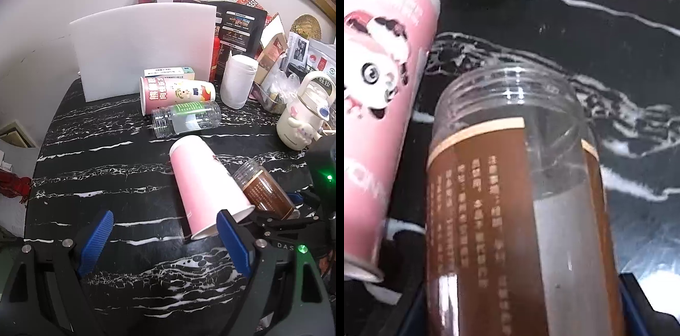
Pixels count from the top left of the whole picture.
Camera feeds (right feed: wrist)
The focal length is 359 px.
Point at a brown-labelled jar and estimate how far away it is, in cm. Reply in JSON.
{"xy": [519, 246], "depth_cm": 8.5}
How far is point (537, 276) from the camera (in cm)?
8.3
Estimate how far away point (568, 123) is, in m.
0.11
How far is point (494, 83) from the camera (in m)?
0.11
